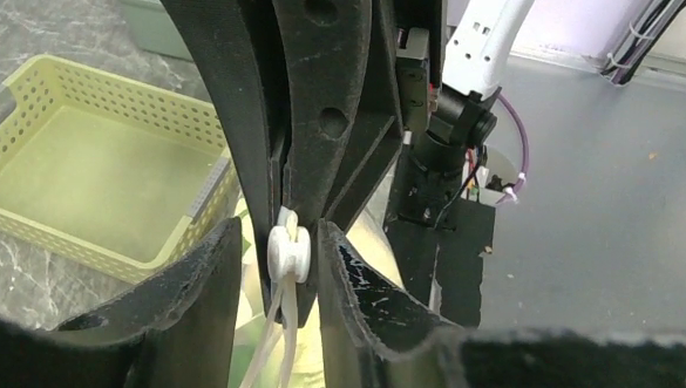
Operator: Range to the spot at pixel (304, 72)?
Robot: ~12.2 centimetres.
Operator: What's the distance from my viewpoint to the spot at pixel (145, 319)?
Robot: ~7.7 centimetres.
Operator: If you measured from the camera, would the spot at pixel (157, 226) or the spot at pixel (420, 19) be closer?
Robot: The spot at pixel (420, 19).
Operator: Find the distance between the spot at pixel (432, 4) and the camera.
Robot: ~14.6 centimetres.
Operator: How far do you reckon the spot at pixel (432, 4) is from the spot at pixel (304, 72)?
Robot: ~4.9 centimetres.
